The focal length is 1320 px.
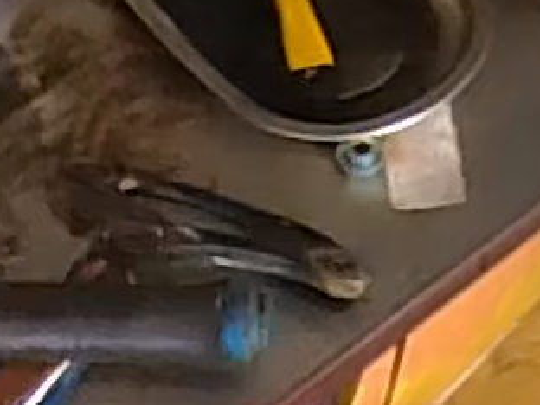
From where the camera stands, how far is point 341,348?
0.591m

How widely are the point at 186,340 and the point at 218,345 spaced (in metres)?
0.013

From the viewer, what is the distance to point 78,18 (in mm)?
727

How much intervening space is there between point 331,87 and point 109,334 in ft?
0.716

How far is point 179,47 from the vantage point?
68.5 centimetres

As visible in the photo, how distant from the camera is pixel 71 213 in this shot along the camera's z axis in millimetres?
646

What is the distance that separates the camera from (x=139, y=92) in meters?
0.690

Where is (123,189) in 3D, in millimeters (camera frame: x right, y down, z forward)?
(-70, -6, 629)

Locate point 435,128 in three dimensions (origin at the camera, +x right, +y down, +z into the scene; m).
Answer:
(0.083, -0.037, 0.667)

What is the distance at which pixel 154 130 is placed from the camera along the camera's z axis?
669mm

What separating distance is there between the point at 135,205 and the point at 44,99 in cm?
9.6

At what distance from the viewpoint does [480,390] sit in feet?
3.392

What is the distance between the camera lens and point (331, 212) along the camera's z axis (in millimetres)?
647

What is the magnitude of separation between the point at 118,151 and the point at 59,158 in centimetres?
3.0

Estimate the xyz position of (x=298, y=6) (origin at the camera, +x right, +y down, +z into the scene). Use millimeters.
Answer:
(15, -102, 696)

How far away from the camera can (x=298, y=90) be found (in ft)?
2.294
